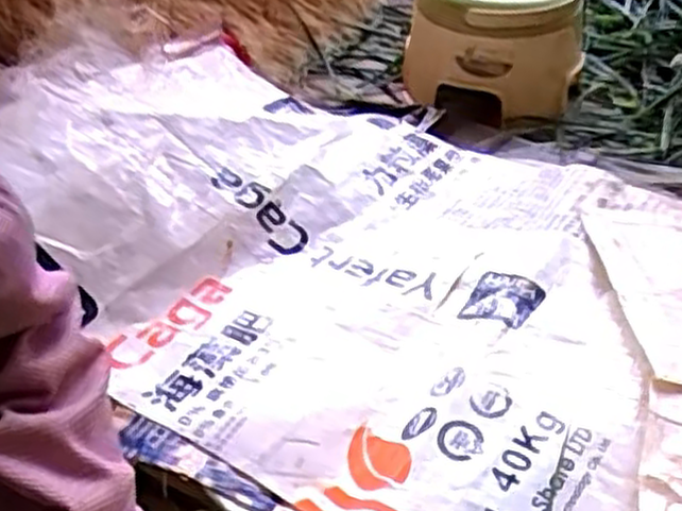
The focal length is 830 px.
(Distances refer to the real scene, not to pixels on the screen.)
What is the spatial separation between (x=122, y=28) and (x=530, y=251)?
2.068 feet

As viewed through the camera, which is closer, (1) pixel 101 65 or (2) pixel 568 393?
(2) pixel 568 393

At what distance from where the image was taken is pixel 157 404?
0.77 metres

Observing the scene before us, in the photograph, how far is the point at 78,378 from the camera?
36.3cm

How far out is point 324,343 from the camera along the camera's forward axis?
2.666ft

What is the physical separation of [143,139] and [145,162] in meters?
0.03

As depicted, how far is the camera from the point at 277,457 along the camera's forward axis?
0.71 metres

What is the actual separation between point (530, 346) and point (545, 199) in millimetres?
278

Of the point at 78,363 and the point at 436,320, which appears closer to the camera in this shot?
the point at 78,363

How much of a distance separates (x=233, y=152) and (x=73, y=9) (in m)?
0.29

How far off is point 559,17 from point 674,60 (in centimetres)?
24.3

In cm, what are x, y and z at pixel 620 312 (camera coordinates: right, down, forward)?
(26.7, 5.5, 76.7)

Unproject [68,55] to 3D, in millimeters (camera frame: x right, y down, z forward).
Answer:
(-330, -244, 1071)

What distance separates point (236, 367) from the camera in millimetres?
798

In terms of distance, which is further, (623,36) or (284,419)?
(623,36)

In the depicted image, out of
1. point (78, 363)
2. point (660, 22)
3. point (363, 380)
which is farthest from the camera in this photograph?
point (660, 22)

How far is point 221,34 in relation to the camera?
4.176 ft

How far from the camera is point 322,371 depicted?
78.7cm

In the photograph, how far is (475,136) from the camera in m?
1.14

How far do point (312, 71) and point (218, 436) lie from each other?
0.84m

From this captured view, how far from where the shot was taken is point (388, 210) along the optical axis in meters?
0.99

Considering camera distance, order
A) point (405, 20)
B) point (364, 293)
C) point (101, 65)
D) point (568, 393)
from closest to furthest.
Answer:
point (568, 393) < point (364, 293) < point (101, 65) < point (405, 20)

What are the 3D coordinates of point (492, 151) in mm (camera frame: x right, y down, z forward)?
(205, -141, 1111)
